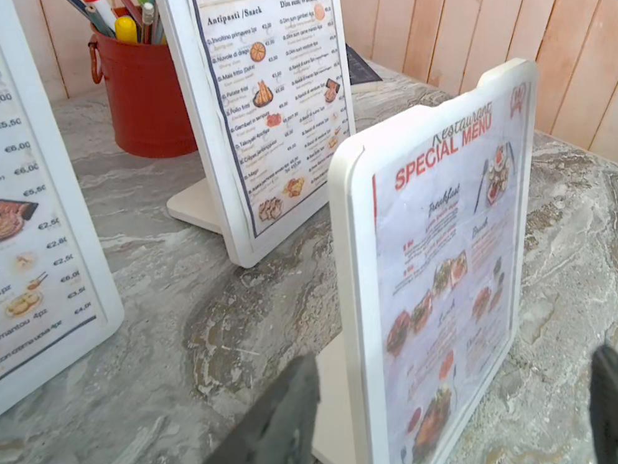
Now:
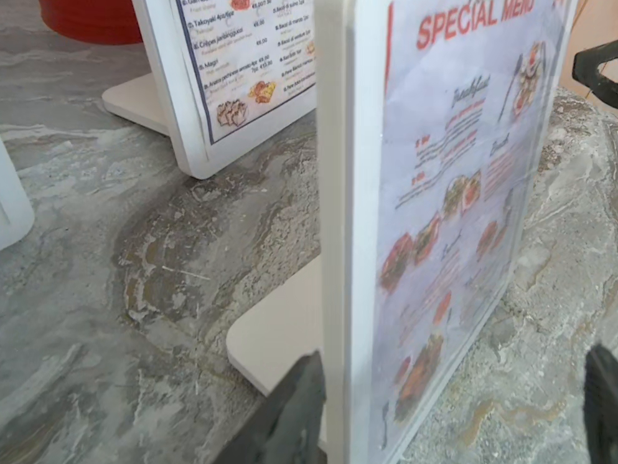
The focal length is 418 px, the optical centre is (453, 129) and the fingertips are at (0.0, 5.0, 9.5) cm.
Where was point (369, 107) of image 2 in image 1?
[370, 236]
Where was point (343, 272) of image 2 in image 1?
[358, 347]
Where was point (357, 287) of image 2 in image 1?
[372, 356]
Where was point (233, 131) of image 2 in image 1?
[272, 224]
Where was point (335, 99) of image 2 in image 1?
[344, 237]
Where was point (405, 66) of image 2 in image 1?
[388, 204]
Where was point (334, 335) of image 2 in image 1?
[358, 392]
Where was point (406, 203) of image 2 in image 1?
[401, 289]
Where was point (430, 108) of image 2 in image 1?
[411, 222]
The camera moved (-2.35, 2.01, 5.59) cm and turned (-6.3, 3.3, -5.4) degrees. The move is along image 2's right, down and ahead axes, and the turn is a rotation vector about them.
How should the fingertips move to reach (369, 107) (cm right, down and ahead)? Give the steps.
Match in image 1: (370, 236)
Lens distortion: small, but non-square pixels can throw off triangulation
Depth by eye ≈ 9.3 cm
Right of the camera = (x − centre x) × depth ÷ focal length = (369 − 453) × 9.3 ÷ 418 = -1.9 cm
Down from the camera = (y − centre y) × depth ÷ focal length = (107 − 129) × 9.3 ÷ 418 = -0.5 cm
Offset = (right, down, depth) − fingertips = (-1.9, -0.5, 9.3) − (0.0, 5.0, 9.5) = (-1.9, -5.5, -0.2) cm
Is that point where the fingertips would close? no
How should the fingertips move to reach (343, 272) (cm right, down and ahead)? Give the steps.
Match in image 1: (358, 347)
Lens distortion: small, but non-square pixels can throw off triangulation
Depth by eye ≈ 10.7 cm
Right of the camera ≈ -2.8 cm
Down from the camera ≈ 3.4 cm
Offset = (right, down, depth) − fingertips = (-2.8, 3.4, 10.7) − (0.0, 5.0, 9.5) = (-2.8, -1.6, 1.2) cm
Is that point where the fingertips would close? no
